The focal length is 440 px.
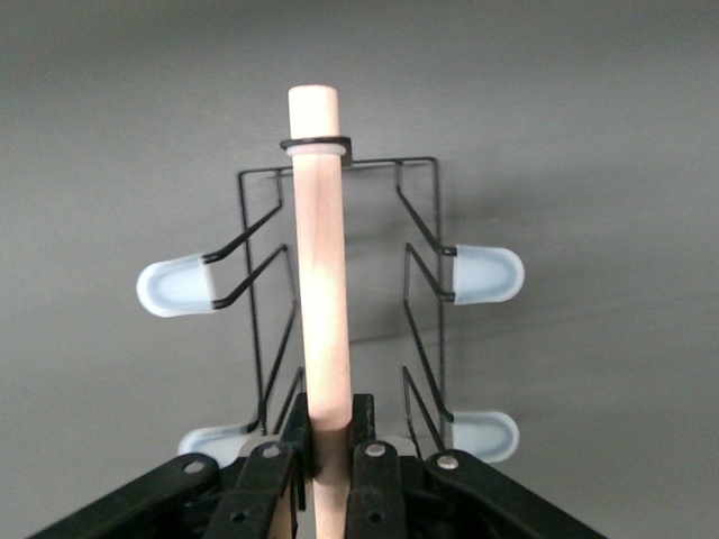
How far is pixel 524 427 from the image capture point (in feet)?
1.199

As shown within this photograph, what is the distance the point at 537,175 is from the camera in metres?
0.317

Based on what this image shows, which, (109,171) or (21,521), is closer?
(109,171)

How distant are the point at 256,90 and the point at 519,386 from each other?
30.9 centimetres

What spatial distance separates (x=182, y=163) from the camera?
332 millimetres

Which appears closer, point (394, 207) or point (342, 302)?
point (342, 302)

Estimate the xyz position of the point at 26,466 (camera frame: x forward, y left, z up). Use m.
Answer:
(0.410, 0.319, -0.183)

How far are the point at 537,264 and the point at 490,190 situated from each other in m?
0.068

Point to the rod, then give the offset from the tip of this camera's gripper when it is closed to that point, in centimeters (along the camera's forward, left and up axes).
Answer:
[320,325], offset (-3.7, 0.2, 4.7)

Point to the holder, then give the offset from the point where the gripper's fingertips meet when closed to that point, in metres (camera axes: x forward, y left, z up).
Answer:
(489, 275), offset (-0.020, -0.052, 0.062)

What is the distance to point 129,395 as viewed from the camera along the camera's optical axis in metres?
0.385

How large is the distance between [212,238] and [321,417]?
24.8cm

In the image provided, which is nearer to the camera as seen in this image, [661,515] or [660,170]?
[660,170]

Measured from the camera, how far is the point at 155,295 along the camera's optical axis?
0.508 ft

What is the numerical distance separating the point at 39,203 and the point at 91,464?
243 mm

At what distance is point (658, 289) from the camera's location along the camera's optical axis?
1.082ft

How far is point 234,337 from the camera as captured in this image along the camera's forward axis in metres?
0.365

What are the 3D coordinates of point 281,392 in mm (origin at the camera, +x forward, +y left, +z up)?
(374, 70, -101)

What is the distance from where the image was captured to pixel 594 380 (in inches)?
13.82
